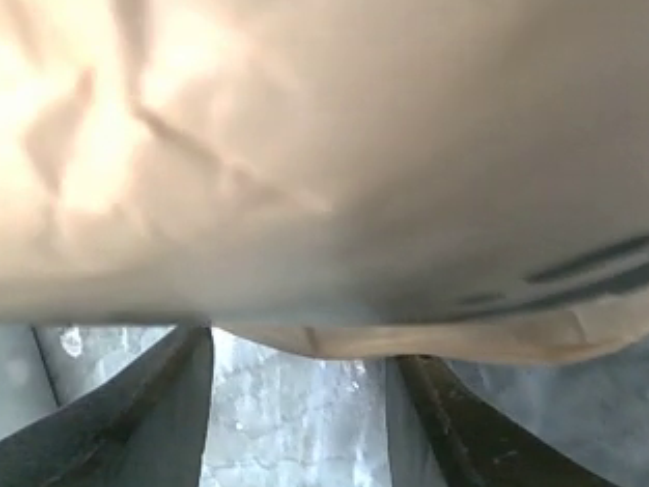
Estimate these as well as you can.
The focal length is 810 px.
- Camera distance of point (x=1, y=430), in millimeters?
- approximately 196 mm
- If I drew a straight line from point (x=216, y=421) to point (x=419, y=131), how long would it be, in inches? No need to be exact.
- approximately 6 in
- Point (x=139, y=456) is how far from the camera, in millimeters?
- approximately 98 mm
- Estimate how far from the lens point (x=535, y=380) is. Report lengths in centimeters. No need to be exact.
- approximately 15 cm
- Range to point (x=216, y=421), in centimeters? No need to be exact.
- approximately 19 cm
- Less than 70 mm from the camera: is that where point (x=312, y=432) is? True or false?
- false
